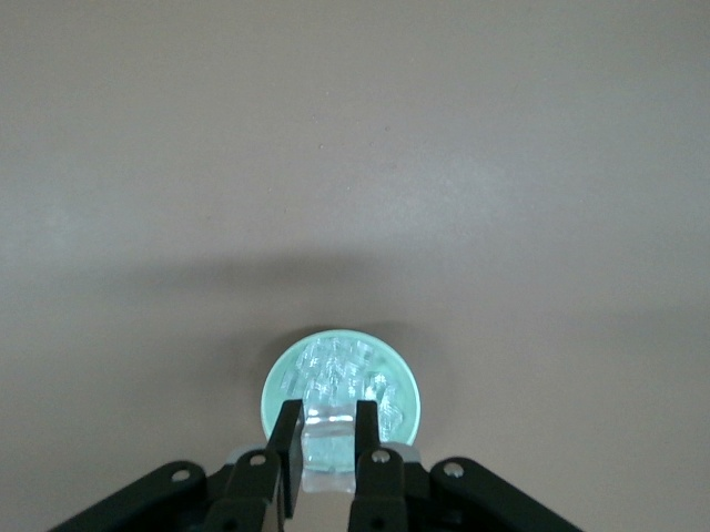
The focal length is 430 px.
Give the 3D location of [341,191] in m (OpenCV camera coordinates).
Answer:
(-0.015, -0.071, 0.399)

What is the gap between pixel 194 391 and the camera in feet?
1.364

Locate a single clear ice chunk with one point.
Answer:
(328, 456)

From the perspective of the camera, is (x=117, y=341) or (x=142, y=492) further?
(x=117, y=341)

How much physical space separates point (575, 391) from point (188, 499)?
0.406m

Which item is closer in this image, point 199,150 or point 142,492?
point 142,492

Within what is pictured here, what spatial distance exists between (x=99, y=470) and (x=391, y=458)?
43.4 cm

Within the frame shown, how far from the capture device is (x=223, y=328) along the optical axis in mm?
411

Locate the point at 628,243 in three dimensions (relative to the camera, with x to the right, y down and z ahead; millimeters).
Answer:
(256, -23, 402)

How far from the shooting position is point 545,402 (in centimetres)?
41.5

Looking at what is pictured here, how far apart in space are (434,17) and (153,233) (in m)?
0.327

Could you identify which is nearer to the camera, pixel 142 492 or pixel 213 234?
pixel 142 492

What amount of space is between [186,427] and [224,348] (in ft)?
0.291

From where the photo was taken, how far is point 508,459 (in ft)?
1.378

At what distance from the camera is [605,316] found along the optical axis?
40.8 centimetres

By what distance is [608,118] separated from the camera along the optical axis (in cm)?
39.3

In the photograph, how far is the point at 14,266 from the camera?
1.335ft

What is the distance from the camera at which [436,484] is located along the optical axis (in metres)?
0.107
